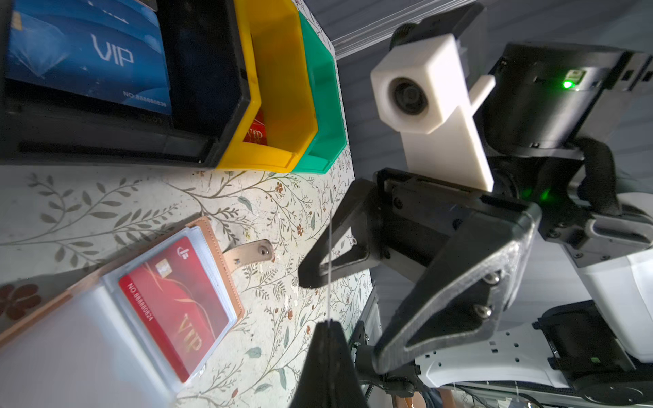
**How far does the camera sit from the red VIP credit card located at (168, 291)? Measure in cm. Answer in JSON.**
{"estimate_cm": 16.3}

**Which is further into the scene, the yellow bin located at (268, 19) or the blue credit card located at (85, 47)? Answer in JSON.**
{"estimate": "yellow bin"}

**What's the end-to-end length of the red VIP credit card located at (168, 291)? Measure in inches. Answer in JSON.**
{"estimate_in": 3.3}

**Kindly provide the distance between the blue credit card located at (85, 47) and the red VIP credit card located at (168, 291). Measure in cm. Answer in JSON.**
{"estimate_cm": 14.8}

